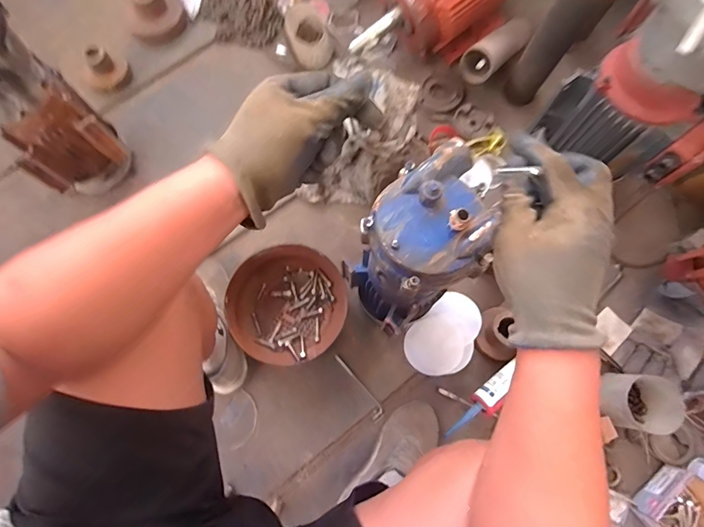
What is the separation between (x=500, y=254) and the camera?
0.342m

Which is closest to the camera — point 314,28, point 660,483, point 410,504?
point 410,504

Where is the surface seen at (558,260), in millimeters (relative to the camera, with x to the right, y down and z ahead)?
(151, -2, 307)

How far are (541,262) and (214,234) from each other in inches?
10.63

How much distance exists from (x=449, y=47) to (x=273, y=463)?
1.151 meters

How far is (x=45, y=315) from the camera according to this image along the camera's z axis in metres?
0.352

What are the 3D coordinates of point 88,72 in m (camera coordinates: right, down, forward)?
(-0.678, -0.492, 1.079)

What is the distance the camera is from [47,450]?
1.462ft

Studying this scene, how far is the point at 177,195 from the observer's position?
346 mm

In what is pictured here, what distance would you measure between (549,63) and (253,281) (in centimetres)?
89.8

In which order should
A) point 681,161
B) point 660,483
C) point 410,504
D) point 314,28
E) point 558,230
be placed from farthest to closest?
1. point 314,28
2. point 660,483
3. point 681,161
4. point 410,504
5. point 558,230

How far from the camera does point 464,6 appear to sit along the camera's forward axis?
3.332 ft

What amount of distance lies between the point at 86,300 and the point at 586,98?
3.000 feet

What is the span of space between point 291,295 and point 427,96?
0.662m

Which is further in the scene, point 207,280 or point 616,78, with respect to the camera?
point 207,280

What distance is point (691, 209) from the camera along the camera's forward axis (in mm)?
1090

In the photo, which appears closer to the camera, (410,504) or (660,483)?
(410,504)

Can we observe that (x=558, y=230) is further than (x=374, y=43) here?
No

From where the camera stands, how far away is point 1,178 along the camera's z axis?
1.068 meters

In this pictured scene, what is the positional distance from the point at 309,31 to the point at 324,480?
3.710ft

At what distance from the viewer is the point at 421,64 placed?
1.157 metres

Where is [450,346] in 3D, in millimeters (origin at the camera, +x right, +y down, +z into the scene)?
(224, 188, 954)

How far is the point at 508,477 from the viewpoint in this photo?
1.096 ft
